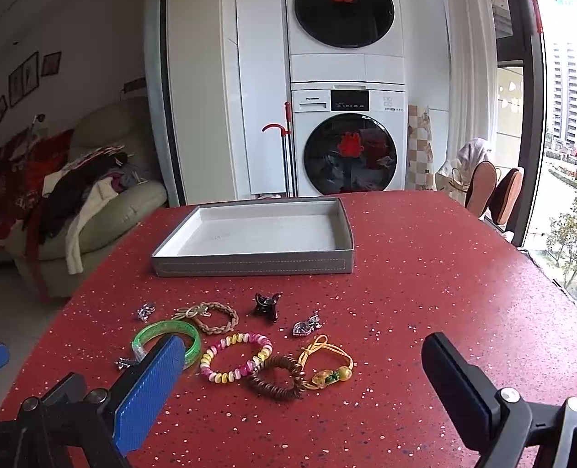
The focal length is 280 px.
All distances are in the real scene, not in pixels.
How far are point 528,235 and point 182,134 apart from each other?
1.738 metres

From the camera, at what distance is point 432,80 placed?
132.1 centimetres

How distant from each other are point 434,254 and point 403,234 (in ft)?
0.254

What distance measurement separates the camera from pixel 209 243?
47.8cm

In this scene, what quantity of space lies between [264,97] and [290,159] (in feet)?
1.333

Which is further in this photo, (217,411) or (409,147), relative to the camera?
(409,147)

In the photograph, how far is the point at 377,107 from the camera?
1.290 meters

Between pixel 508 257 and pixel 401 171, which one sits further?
pixel 401 171

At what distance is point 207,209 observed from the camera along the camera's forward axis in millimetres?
564

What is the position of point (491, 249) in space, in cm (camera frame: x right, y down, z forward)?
(34.4, 2.0, 38.7)

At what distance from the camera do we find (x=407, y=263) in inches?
14.89

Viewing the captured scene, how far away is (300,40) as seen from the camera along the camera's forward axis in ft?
3.864

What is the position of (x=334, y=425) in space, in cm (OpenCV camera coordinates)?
(3.4, 14.8, 17.9)

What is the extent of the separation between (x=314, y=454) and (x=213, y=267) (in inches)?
10.88

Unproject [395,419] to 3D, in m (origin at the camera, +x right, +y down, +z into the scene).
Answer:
(0.084, 0.146, 0.175)

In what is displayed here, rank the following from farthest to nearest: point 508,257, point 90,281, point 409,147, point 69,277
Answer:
point 409,147
point 69,277
point 90,281
point 508,257

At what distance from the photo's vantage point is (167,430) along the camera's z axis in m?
0.176

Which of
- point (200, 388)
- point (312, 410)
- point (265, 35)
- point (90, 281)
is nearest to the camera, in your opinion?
point (312, 410)

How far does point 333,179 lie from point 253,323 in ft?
4.185

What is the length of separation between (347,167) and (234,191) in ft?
1.983

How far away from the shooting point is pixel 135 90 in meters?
1.761

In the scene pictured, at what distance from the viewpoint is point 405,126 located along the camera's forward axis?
1.320 metres

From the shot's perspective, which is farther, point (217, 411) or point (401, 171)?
point (401, 171)
